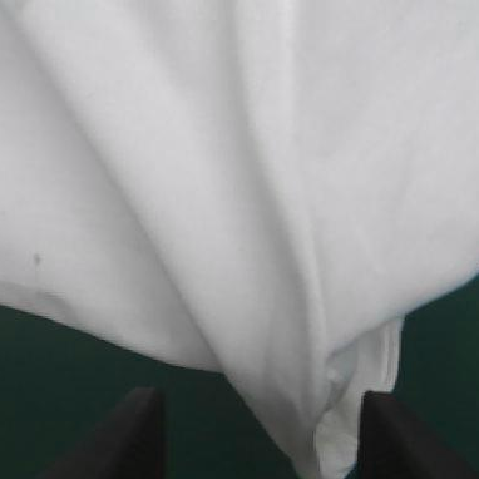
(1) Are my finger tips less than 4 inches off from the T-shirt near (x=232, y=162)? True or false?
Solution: True.
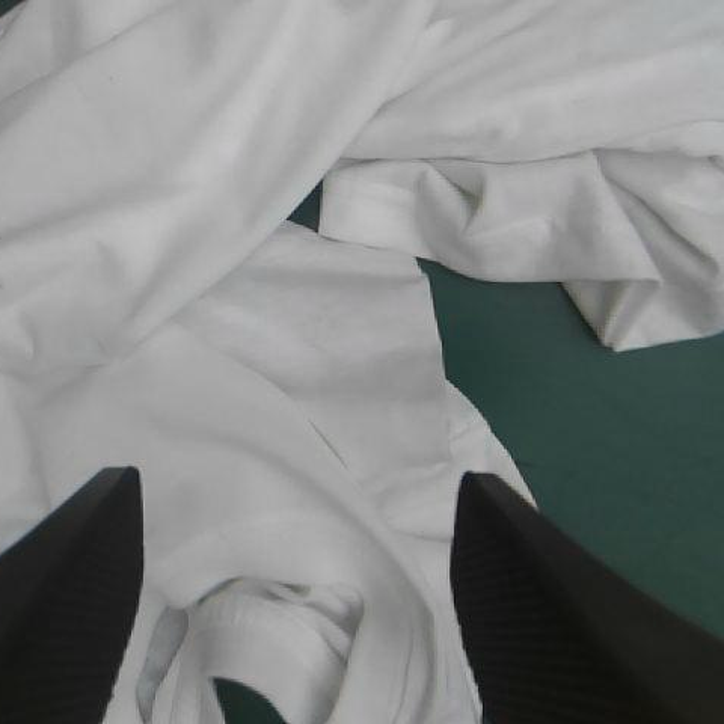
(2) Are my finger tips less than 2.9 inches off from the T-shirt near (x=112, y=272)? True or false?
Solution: False.
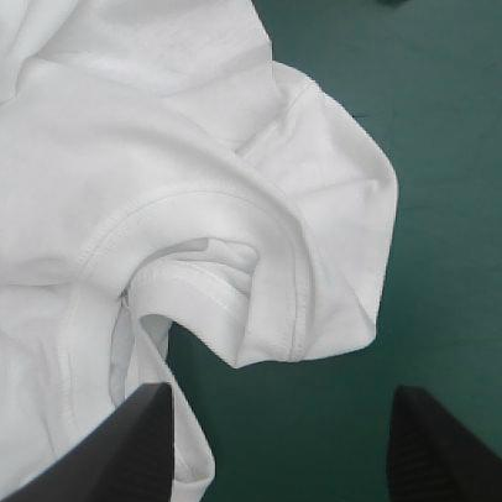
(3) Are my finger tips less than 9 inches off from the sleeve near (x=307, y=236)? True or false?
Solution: True.
